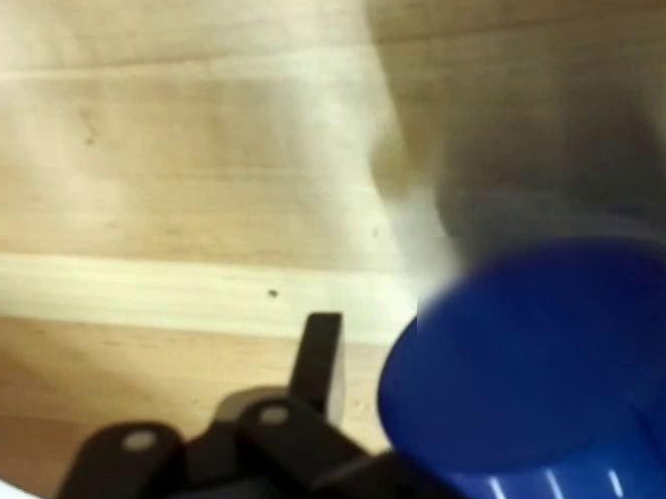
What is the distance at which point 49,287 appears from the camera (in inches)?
8.41

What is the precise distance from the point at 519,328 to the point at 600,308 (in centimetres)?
1.6

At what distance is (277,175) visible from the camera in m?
0.17

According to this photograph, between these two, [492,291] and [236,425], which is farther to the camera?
[492,291]

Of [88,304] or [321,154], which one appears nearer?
[321,154]

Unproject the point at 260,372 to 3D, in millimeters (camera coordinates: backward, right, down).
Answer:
(-218, -21, 36)

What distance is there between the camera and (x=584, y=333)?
131 mm

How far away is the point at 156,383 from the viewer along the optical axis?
0.23m

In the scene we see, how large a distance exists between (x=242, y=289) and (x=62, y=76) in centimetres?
6.6

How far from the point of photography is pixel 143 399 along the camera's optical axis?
243 mm

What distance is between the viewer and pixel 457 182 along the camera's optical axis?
0.15 metres

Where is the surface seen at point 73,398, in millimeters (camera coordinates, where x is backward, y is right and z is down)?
(-252, -84, 49)

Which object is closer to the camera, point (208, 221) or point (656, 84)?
point (656, 84)

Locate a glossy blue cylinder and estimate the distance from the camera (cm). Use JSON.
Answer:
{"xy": [572, 390], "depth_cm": 12.3}

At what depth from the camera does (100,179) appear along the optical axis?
0.590ft

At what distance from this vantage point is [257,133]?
0.16 metres

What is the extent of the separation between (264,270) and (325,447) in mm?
86

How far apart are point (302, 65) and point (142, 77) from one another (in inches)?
1.38
